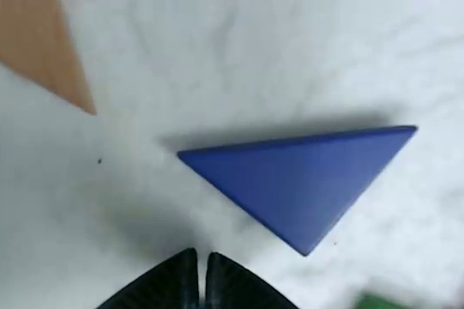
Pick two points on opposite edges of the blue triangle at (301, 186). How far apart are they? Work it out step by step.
Actual size ≈ 3.6 cm
Endpoints: (296, 136), (308, 254)
Size in the image = √((308 - 296)² + (254 - 136)²) = 119 px
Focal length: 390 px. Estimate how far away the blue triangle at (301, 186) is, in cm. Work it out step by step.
Distance = focal length × actual size / size in the image = 390 × 3.6 / 119 = 11.8 cm
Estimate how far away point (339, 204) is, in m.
0.117
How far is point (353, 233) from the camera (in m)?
0.124
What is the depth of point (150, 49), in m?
0.104
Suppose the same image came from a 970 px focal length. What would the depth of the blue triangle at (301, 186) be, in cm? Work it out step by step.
Distance = focal length × actual size / size in the image = 970 × 3.6 / 119 = 29.3 cm
